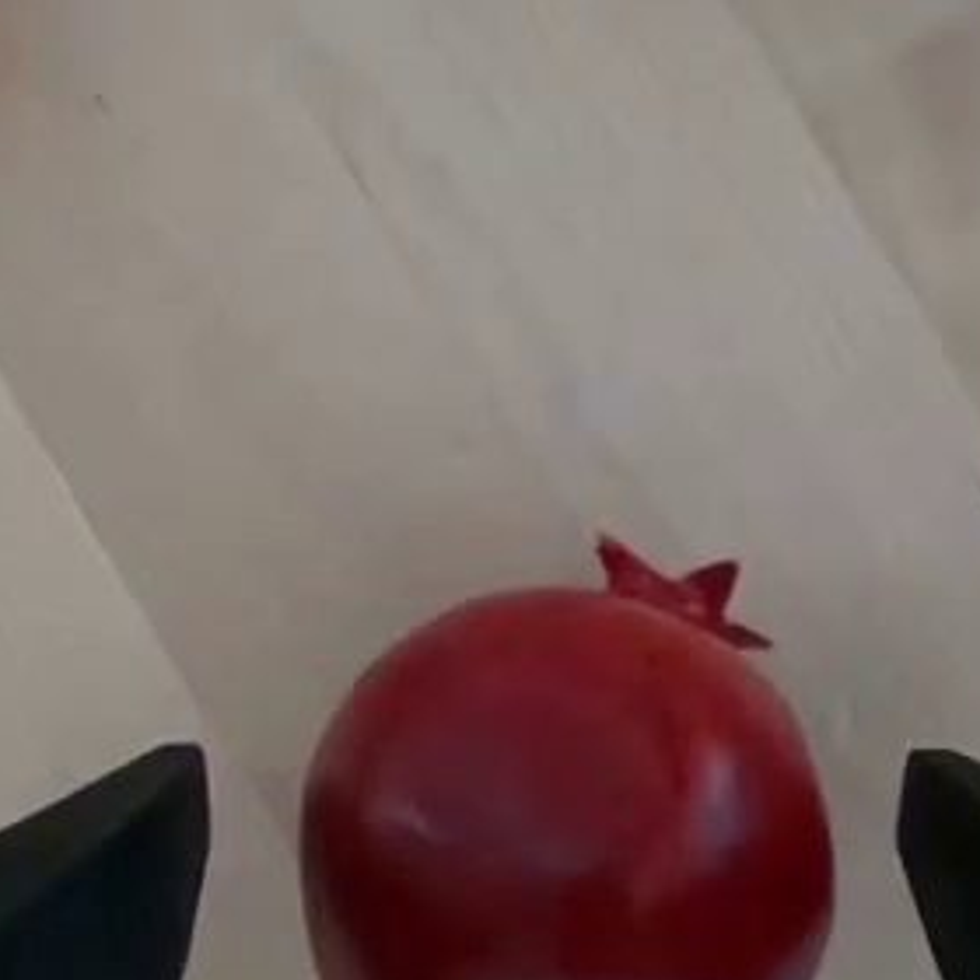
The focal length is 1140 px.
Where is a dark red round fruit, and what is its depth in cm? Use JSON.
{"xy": [568, 862], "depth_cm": 8.6}
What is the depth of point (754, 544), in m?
0.129
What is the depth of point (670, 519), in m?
0.129
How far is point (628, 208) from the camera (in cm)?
12.9
